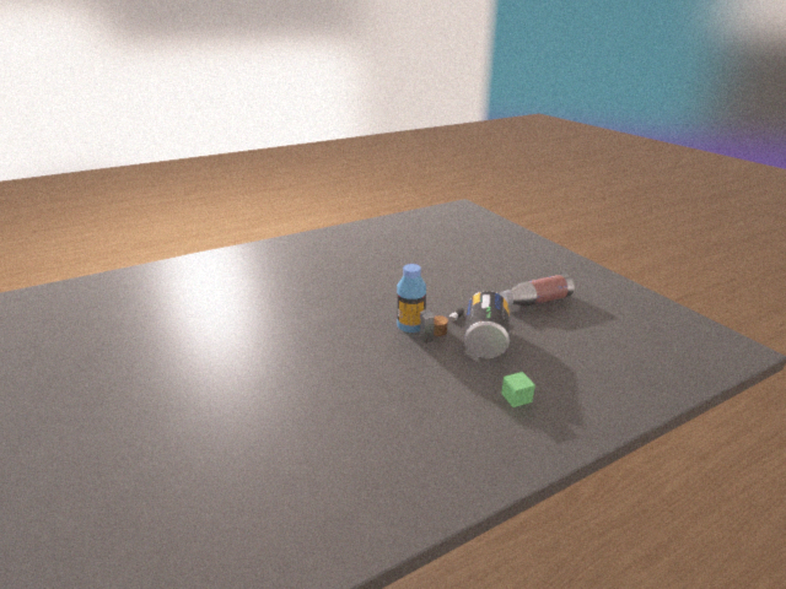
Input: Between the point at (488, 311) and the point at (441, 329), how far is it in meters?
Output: ~0.100 m.
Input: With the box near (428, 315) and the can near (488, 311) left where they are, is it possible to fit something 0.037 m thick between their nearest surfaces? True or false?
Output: True.
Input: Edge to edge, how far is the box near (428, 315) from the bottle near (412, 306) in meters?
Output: ~0.016 m.
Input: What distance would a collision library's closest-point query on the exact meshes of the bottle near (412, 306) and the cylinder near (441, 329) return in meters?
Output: ~0.013 m.
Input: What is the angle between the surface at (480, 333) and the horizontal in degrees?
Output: ~89°.
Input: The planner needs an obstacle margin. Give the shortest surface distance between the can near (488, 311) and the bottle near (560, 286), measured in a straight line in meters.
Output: ~0.048 m.
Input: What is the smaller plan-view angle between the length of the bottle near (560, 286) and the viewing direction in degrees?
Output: ~69°.
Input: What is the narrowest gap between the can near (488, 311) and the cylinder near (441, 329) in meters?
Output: ~0.034 m.
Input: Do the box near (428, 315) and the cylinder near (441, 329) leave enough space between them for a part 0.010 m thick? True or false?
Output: False.
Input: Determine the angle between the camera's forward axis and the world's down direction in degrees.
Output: ~60°.
